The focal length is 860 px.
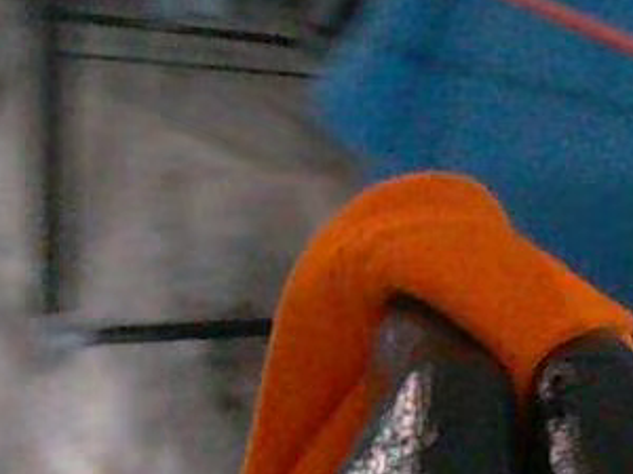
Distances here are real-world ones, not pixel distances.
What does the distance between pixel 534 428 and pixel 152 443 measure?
2.977 feet

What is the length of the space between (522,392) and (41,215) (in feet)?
2.867

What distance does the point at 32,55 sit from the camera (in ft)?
2.804

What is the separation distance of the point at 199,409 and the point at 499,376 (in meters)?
0.930

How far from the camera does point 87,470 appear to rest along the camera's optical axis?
0.897 m

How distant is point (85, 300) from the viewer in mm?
1053

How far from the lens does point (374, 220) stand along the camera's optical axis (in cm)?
9.6

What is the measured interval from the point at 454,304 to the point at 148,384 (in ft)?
3.076

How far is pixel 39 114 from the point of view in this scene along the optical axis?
2.848 feet

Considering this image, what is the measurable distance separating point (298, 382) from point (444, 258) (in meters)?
0.030

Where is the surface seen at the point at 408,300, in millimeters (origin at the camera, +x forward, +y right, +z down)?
(87, 9, 6)

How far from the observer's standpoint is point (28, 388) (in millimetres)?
950

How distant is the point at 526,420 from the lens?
0.069 m

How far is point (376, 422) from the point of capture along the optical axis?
7.0 cm

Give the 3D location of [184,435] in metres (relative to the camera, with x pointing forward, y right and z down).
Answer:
(0.946, -0.140, 0.215)

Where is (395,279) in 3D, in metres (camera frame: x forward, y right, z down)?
(0.087, 0.008, 0.004)

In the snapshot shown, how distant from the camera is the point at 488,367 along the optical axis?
0.234 ft
